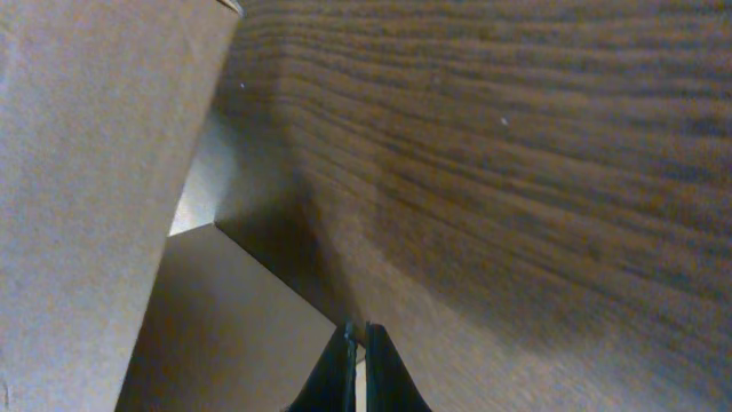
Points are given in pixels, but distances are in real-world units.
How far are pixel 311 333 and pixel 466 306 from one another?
85 millimetres

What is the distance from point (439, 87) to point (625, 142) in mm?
40

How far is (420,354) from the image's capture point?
12.3 cm

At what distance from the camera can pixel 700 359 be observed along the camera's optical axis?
6.1 centimetres

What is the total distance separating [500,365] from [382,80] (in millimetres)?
81

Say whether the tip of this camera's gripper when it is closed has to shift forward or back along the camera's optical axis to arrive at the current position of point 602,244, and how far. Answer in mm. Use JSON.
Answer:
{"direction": "back", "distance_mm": 27}

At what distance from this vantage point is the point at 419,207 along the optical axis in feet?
0.34

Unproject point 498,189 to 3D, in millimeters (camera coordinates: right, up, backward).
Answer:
(30, 3, -82)

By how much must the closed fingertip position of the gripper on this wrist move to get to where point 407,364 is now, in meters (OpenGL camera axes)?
(0.016, -0.022, -0.036)

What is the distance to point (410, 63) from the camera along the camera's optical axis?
9.1 cm

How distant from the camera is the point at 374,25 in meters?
0.10

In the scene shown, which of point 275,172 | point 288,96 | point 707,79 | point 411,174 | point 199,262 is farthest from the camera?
point 199,262

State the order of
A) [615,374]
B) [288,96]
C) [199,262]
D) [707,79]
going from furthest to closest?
[199,262] → [288,96] → [615,374] → [707,79]

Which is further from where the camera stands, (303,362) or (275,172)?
(275,172)

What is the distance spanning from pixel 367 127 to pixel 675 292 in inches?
3.16

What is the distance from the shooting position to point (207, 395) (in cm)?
13.4

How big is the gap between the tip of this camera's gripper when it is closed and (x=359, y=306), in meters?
0.05

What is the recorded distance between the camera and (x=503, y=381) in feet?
0.32

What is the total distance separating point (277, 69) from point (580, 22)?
0.11m

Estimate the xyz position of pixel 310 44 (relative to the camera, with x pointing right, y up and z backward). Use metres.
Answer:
(-0.017, 0.053, -0.121)

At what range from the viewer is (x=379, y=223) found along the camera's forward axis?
4.73 inches

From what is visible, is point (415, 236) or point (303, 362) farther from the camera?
point (303, 362)

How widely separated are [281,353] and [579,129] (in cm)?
13.4

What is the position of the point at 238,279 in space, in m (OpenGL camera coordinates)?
(-0.067, -0.041, -0.200)

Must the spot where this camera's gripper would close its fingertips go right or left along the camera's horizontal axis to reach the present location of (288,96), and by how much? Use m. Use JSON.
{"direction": "left", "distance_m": 0.028}

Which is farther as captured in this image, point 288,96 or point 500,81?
point 288,96

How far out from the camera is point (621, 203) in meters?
0.06
